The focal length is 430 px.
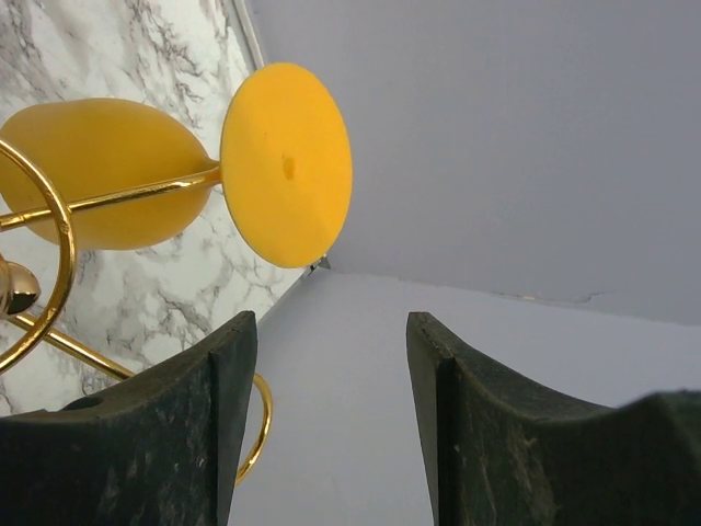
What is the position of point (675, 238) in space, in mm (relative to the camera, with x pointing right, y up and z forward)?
(333, 27, 440)

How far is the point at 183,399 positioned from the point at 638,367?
0.52 metres

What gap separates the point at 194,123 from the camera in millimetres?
477

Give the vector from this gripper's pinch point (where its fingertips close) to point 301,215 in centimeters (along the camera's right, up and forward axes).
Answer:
(-1.3, 3.8, 2.3)

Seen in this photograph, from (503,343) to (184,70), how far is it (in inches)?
19.03

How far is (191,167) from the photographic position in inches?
7.45

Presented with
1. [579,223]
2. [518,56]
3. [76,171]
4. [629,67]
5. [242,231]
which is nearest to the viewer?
[242,231]

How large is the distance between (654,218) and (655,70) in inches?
5.83

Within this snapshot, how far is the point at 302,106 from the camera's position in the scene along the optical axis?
16.5 centimetres

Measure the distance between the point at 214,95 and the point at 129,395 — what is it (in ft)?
1.59

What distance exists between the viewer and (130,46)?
406 millimetres

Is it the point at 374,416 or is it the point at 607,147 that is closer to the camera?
the point at 607,147

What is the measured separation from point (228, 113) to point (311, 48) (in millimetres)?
439

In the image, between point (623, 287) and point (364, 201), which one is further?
point (364, 201)

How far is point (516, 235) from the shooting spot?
531mm

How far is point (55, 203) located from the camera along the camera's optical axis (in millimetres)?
112

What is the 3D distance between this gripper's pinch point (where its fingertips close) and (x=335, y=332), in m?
0.48

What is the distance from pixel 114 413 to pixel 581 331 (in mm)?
555

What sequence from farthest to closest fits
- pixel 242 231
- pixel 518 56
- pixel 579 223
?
pixel 579 223
pixel 518 56
pixel 242 231

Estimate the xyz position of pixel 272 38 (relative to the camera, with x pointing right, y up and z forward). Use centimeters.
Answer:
(-10.1, 28.3, 53.6)

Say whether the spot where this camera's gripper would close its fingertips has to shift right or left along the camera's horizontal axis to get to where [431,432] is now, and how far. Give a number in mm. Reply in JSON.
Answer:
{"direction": "right", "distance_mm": 27}

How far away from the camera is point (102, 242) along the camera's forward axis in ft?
0.69

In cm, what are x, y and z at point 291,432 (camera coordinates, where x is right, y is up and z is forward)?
(-7.1, -19.6, 50.4)

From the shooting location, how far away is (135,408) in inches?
2.65

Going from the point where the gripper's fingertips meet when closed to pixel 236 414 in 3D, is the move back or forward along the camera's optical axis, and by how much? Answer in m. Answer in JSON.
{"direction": "back", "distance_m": 0.032}

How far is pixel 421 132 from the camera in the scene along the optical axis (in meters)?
0.51
